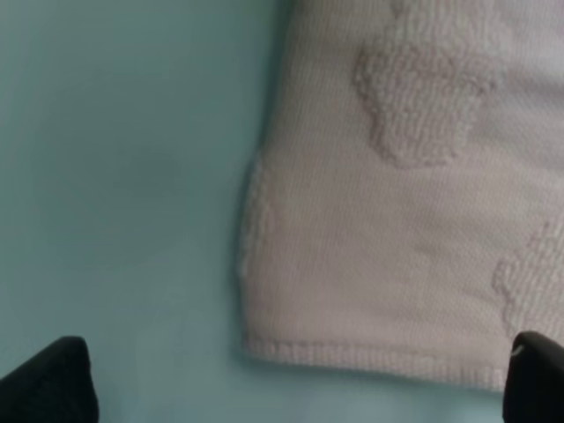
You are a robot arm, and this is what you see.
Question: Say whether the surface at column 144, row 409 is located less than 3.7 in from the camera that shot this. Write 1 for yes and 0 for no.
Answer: 0

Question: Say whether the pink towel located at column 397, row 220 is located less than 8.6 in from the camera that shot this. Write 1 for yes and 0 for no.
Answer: 1

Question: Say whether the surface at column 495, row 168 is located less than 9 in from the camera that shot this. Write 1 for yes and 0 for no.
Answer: 1

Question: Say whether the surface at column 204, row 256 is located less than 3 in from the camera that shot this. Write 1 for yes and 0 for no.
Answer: 0

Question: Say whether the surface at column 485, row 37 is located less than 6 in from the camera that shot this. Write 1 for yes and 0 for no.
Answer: 1

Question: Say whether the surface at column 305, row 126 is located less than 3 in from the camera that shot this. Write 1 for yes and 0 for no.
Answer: 0

